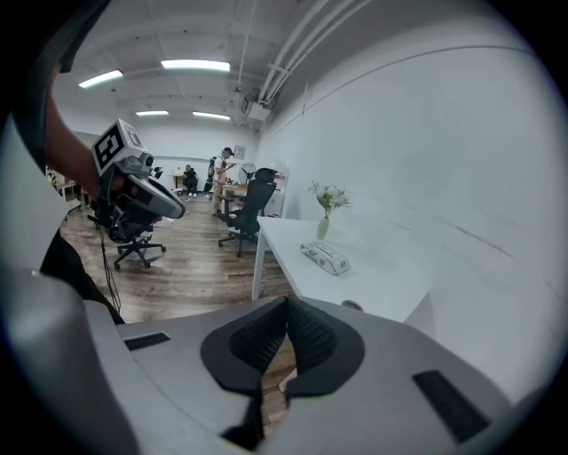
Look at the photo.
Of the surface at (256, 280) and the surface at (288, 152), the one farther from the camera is the surface at (288, 152).
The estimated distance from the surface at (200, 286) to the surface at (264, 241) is 3 ft.
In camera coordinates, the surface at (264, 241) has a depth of 3 ft.
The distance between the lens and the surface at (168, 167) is 14 ft.
